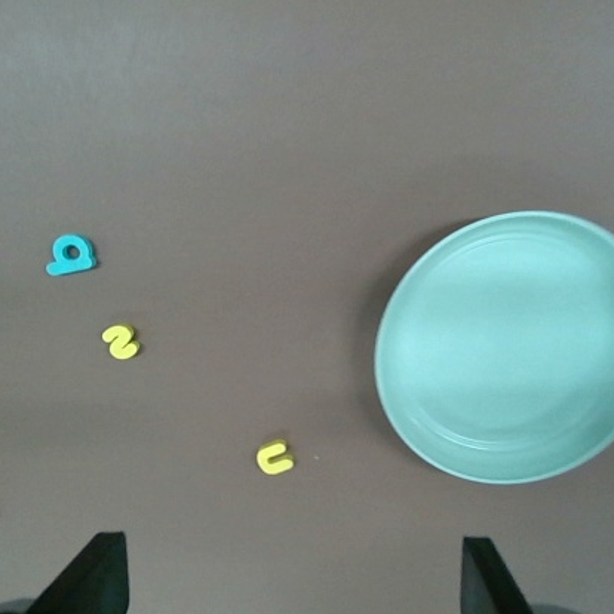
Before approaching the blue plate at <519, 338>, how far must I move horizontally and vertically to be lined up? Answer in a sentence.
To face the blue plate at <519, 338> head-on, the hand should translate 14.4 centimetres right and 3.2 centimetres up.
How much further along its pointing direction must the tool tip go to reach the level of the blue plate at <519, 338>? Answer in a sentence.
The forward offset of the blue plate at <519, 338> from the gripper's fingertips along the gripper's pointing direction is 25.3 centimetres.
